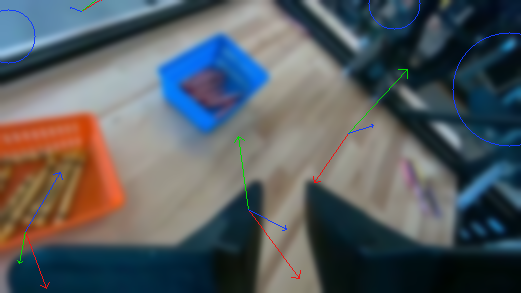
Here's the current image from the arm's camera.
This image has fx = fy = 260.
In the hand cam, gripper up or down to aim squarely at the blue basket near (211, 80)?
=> Up
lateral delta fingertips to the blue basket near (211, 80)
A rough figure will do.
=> 97 millimetres left
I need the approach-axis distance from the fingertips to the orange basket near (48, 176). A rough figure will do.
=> 158 millimetres
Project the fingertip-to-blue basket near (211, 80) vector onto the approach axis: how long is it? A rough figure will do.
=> 368 millimetres
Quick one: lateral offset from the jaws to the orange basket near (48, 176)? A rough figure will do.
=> 242 millimetres left
